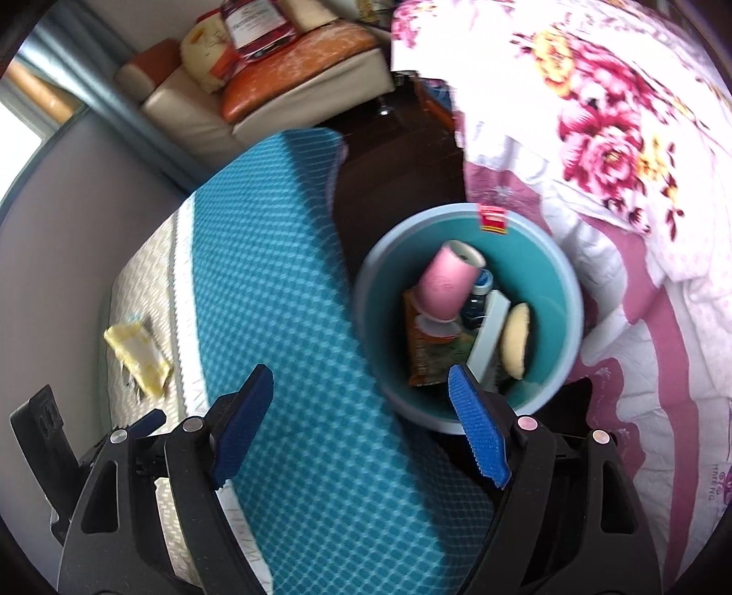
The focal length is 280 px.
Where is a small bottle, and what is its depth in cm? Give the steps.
Location: (474, 308)
Endpoints: (466, 329), (488, 270)
Span in the image = sqrt((488 - 466)^2 + (329 - 270)^2) = 63 px
Actual span ≈ 8.3 cm
Distance from the camera = focal length * actual span / span in the image = 280 * 8.3 / 63 = 36.9 cm
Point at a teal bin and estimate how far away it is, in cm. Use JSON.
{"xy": [530, 267], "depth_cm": 29.0}
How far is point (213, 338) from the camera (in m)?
0.283
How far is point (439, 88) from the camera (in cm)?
45.7
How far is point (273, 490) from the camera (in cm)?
20.1
